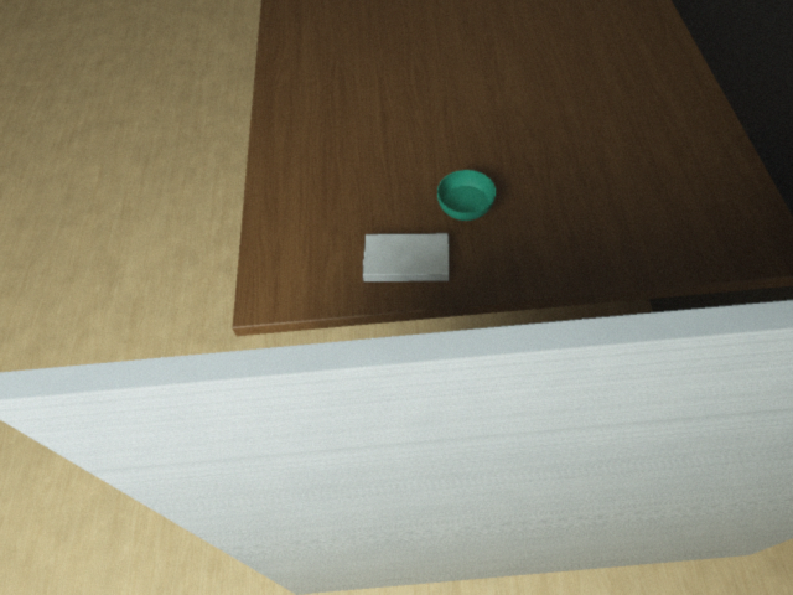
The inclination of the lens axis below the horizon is 57°.
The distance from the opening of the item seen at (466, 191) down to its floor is 2.9 cm.
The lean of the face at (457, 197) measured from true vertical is 90°.
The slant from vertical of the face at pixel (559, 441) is 0°.
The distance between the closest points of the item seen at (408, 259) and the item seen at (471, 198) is 3.6 cm.
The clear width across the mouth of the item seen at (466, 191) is 9.8 cm.
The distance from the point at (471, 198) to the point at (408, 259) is 17.8 cm.
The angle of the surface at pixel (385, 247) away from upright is 90°.
